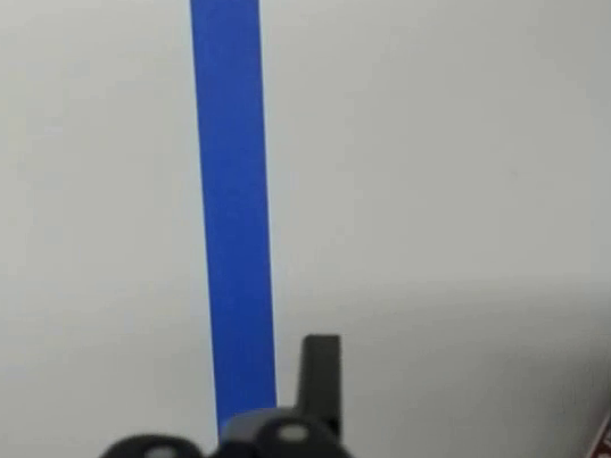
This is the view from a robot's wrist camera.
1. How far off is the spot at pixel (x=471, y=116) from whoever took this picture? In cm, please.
27.3 cm, roughly.
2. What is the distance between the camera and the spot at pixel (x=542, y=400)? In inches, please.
I'd estimate 11.4 in.
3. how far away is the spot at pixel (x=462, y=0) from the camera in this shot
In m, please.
Somewhere near 0.266 m.
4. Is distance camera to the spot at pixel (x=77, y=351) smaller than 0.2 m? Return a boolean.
false
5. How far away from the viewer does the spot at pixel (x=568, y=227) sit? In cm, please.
Around 27.4 cm.
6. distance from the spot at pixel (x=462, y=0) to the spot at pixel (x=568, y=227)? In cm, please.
Best guess: 8.1 cm.
